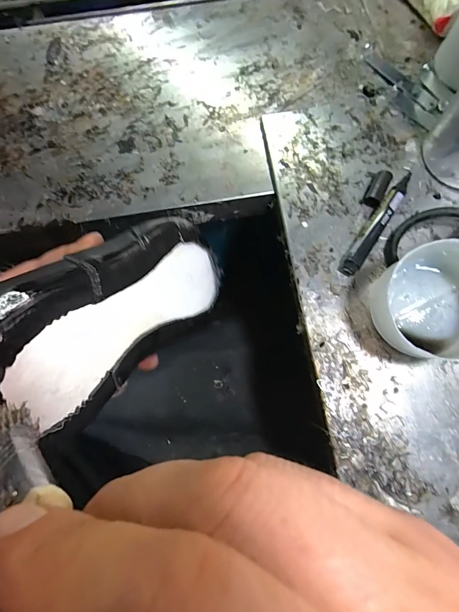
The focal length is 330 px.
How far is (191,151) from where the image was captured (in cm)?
37.5

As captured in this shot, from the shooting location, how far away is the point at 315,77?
397mm

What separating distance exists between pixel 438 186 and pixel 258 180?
0.189 meters

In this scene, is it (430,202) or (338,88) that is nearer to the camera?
(430,202)

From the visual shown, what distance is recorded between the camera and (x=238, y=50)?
0.409 m

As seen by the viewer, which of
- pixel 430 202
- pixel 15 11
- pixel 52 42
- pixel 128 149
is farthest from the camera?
pixel 15 11

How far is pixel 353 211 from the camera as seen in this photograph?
1.122 feet

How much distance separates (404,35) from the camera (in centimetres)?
40.9

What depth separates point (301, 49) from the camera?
16.08 inches

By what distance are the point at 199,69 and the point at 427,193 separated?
0.304m

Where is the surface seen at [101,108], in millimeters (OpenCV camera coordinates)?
(-153, -235, 395)

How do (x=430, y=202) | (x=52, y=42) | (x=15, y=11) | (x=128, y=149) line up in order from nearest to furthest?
1. (x=430, y=202)
2. (x=128, y=149)
3. (x=52, y=42)
4. (x=15, y=11)

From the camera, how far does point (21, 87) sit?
1.347 feet

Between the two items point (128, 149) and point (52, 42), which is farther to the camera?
point (52, 42)

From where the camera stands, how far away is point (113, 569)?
62mm

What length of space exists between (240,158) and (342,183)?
114mm

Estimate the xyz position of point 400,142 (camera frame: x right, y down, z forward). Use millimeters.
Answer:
(186, -178, 361)

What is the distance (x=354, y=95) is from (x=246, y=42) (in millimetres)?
152

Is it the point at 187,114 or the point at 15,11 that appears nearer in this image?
the point at 187,114

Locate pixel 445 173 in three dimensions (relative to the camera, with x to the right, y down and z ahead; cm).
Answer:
(22.3, -13.7, 34.3)

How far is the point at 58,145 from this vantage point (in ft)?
1.256

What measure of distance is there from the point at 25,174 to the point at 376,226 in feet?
1.265

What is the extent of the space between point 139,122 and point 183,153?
6.8 centimetres
